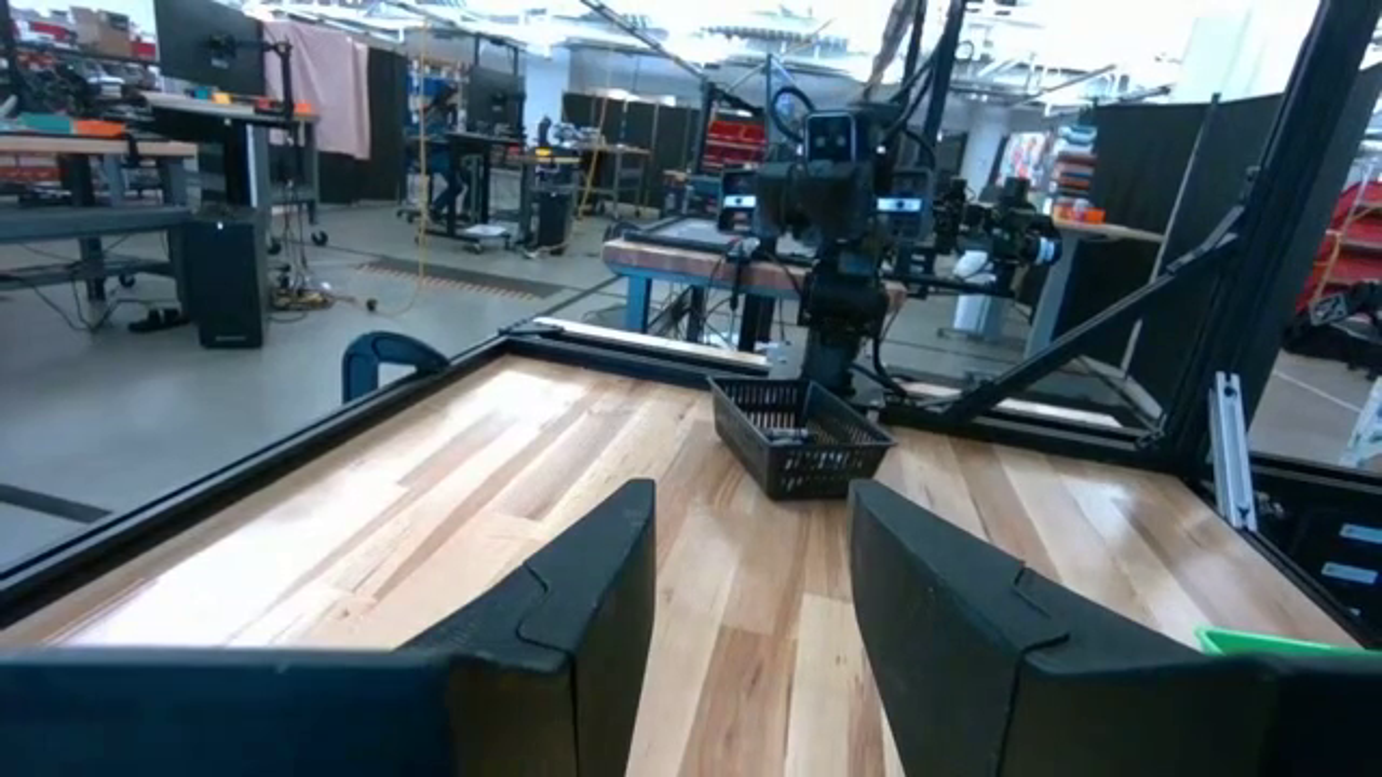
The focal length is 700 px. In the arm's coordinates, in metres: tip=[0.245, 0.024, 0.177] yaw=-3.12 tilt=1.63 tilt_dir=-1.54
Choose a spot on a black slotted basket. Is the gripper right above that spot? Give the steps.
Black slotted basket: at (808, 467)
Where the gripper would land: below the picture
Offset right in the picture ≈ 0.092 m
Offset up in the picture ≈ 0.404 m
Picture right, in the arm's axes = (cos(yaw), sin(yaw)) = (cos(-3.12), sin(-3.12)) = (-1.000, -0.022)
Picture up, in the arm's axes = (-sin(yaw), cos(yaw)) = (0.022, -1.000)
Move = offset right · picture right + offset up · picture up = 0.092 · (-1.000, -0.022) + 0.404 · (0.022, -1.000) = (-0.083, -0.406) m
Goal = tip + move = (0.245, 0.024) + (-0.083, -0.406) = (0.162, -0.382) m
Distance to move = √((-0.083)² + (-0.406)²) = 0.414 m
Lined up (within 0.02 m)? 0.414 ≥ 0.02, so no
